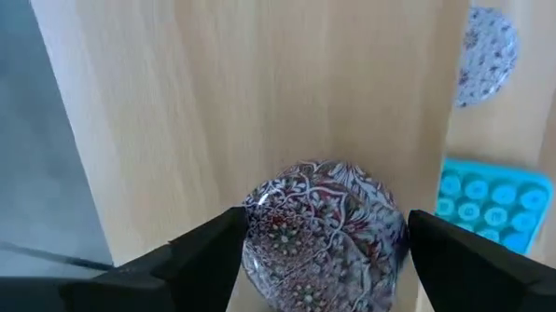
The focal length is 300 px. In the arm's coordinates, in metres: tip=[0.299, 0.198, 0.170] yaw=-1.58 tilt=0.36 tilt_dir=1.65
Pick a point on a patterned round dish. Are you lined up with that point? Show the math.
Patterned round dish: at (321, 243)
Going straight down, the gripper lands at: (329, 223)
Offset right in the image ≈ 0.001 m
Offset up in the image ≈ 0.000 m
Image right, in the arm's axes = (cos(yaw), sin(yaw)) = (cos(-1.58), sin(-1.58)) = (-0.009, -1.000)
Image up, in the arm's axes = (-sin(yaw), cos(yaw)) = (1.000, -0.009)
Move = offset right × image right + offset up × image up = 0.001 × (-0.009, -1.000) + 0.000 × (1.000, -0.009) = (0.000, -0.001) m
Target = tip + move = (0.299, 0.198) + (0.000, -0.001) = (0.299, 0.197) m
Distance to move = √(0.000² + (-0.001)²) = 0.001 m
Lined up (within 0.02 m)? 0.001 < 0.02, so yes
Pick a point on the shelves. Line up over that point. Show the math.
Shelves: at (252, 102)
Going straight down, the gripper lands at: (329, 223)
Offset right in the image ≈ -0.041 m
Offset up in the image ≈ 0.038 m
Image right, in the arm's axes = (cos(yaw), sin(yaw)) = (cos(-1.58), sin(-1.58)) = (-0.009, -1.000)
Image up, in the arm's axes = (-sin(yaw), cos(yaw)) = (1.000, -0.009)
Move = offset right × image right + offset up × image up = -0.041 × (-0.009, -1.000) + 0.038 × (1.000, -0.009) = (0.038, 0.041) m
Target = tip + move = (0.299, 0.198) + (0.038, 0.041) = (0.337, 0.239) m
Distance to move = √(0.038² + 0.041²) = 0.056 m
Lined up to begin with (within 0.02 m)? 0.056 ≥ 0.02, so no
